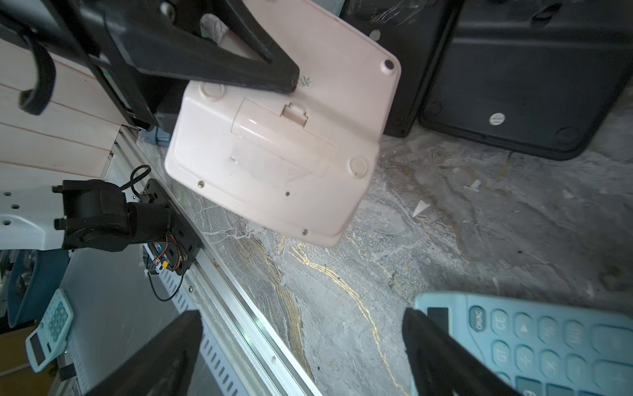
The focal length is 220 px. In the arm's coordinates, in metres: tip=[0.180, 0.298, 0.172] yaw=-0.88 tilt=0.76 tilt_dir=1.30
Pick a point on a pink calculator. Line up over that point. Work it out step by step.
Pink calculator: at (274, 147)
Spot straight below the gripper: (379, 266)
Error right in the picture ≈ -0.020 m
Error up in the picture ≈ 0.076 m
Picture right, in the arm's axes = (cos(yaw), sin(yaw)) = (cos(-0.88), sin(-0.88)) = (0.637, -0.771)
Picture up, in the arm's axes = (-sin(yaw), cos(yaw)) = (0.771, 0.637)
Move = error right · picture right + error up · picture up = -0.020 · (0.637, -0.771) + 0.076 · (0.771, 0.637) = (0.046, 0.064) m
New position = tip + move = (0.180, 0.298) + (0.046, 0.064) = (0.226, 0.362) m
Distance to move = √(0.046² + 0.064²) = 0.079 m
Lined up already (within 0.02 m)? 0.079 ≥ 0.02, so no
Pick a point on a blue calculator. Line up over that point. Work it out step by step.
Blue calculator: at (548, 342)
Spot straight below the gripper: (379, 266)
Error right in the picture ≈ 0.120 m
Error up in the picture ≈ -0.038 m
Picture right, in the arm's axes = (cos(yaw), sin(yaw)) = (cos(-0.88), sin(-0.88)) = (0.637, -0.771)
Picture up, in the arm's axes = (-sin(yaw), cos(yaw)) = (0.771, 0.637)
Move = error right · picture right + error up · picture up = 0.120 · (0.637, -0.771) + (-0.038) · (0.771, 0.637) = (0.047, -0.117) m
New position = tip + move = (0.180, 0.298) + (0.047, -0.117) = (0.227, 0.181) m
Distance to move = √(0.047² + (-0.117)²) = 0.126 m
Lined up already (within 0.02 m)? 0.126 ≥ 0.02, so no
